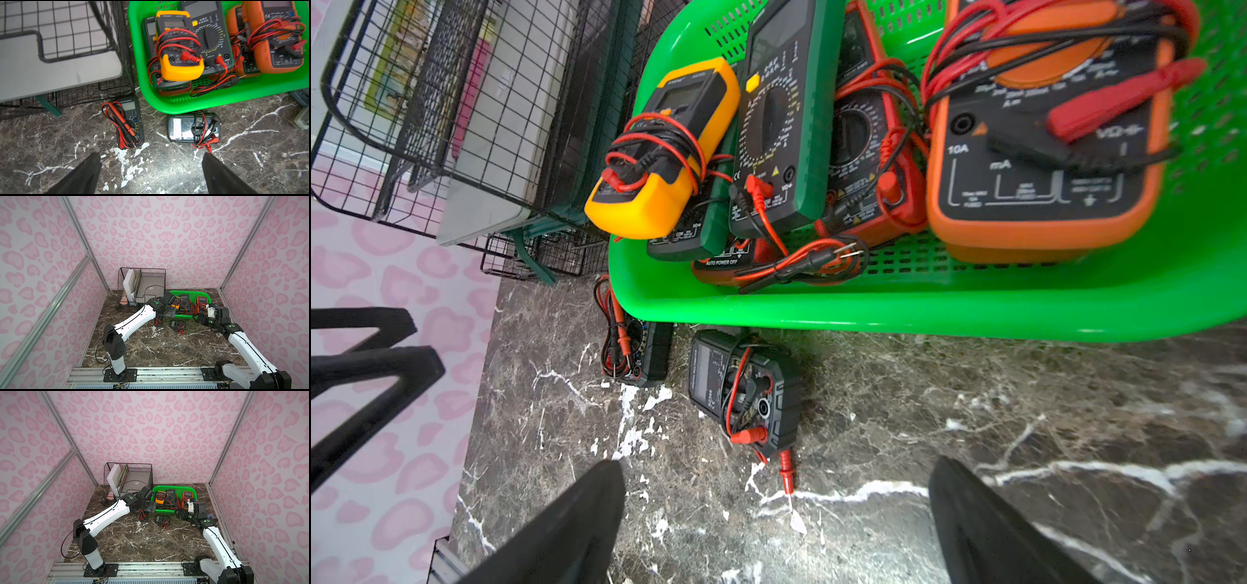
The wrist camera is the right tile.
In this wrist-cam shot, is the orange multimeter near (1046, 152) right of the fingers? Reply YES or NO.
YES
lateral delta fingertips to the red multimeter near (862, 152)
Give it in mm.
Approximately 57 mm right.
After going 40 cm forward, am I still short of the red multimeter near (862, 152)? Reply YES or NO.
NO
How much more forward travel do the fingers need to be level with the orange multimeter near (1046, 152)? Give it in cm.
I'd say 6.9 cm.
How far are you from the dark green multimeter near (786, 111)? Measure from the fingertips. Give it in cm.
My estimate: 19.5 cm.
